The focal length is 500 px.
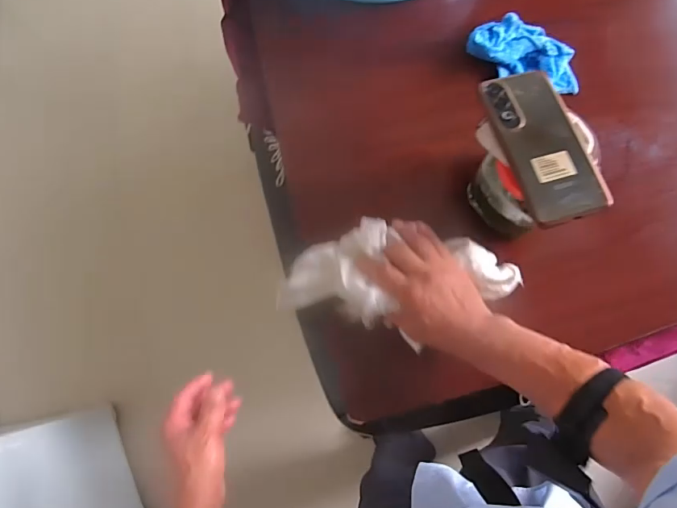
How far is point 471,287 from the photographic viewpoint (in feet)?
1.675

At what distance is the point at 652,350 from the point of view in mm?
541

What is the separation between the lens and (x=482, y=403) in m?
0.582

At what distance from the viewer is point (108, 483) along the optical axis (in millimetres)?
1142

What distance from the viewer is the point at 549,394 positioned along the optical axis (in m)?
0.393

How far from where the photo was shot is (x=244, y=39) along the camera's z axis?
2.141 feet

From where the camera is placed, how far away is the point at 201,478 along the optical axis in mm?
419

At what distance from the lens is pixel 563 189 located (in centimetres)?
40.0

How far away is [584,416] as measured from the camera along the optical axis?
1.172 feet
